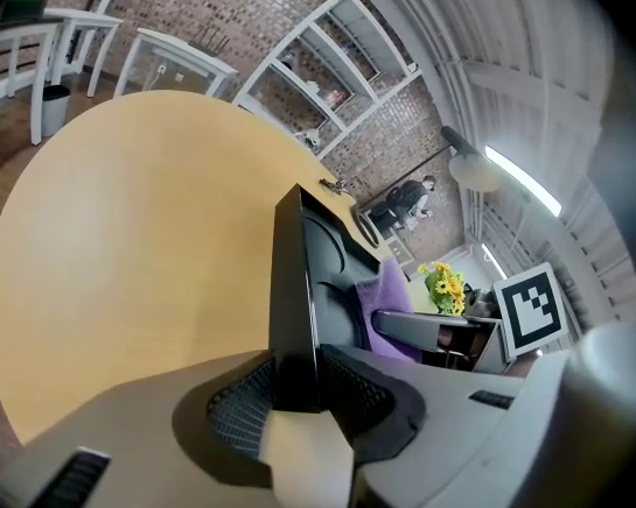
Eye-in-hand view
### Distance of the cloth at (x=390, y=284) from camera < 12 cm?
no

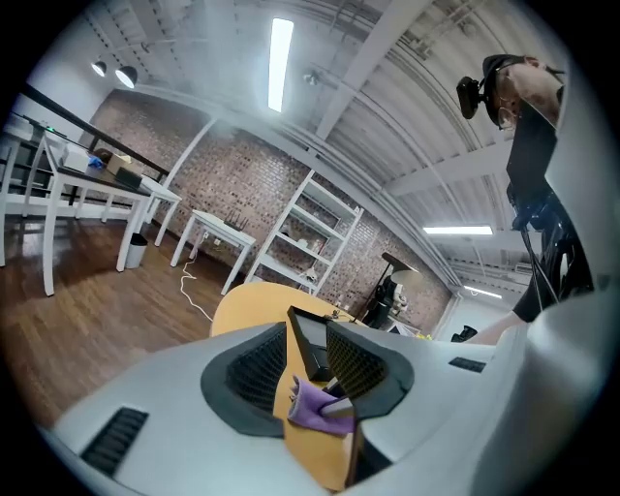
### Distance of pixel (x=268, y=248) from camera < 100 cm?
no

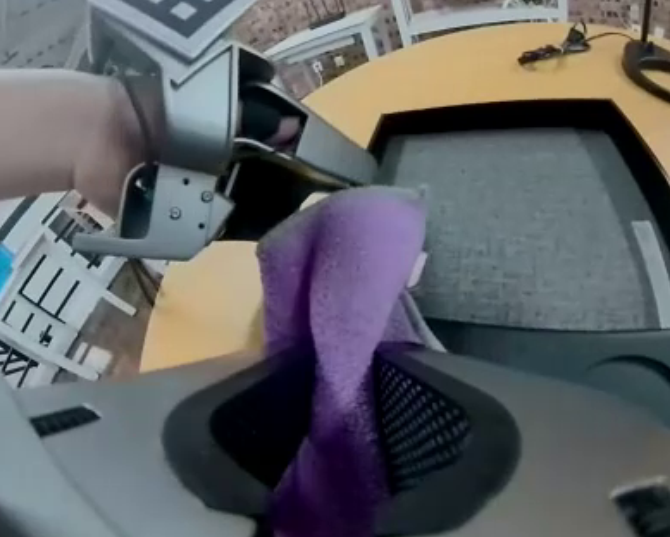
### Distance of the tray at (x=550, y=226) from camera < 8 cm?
no

